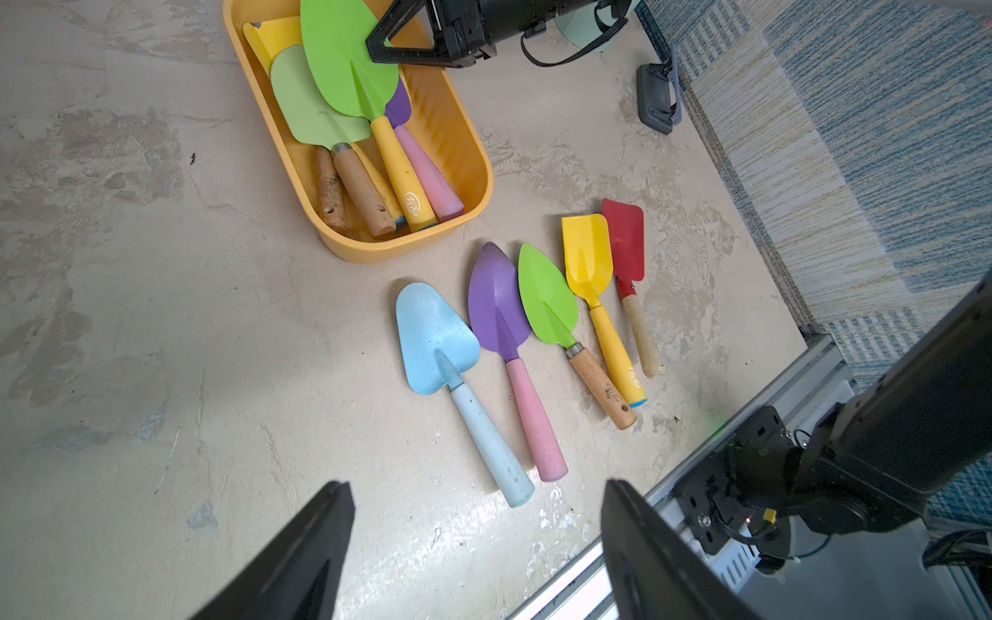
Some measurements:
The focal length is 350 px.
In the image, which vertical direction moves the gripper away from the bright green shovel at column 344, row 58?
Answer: Down.
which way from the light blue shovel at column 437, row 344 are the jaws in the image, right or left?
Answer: Right.
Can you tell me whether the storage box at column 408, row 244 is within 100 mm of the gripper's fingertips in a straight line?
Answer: No.
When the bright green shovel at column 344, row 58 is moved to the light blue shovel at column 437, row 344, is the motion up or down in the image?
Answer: Down.
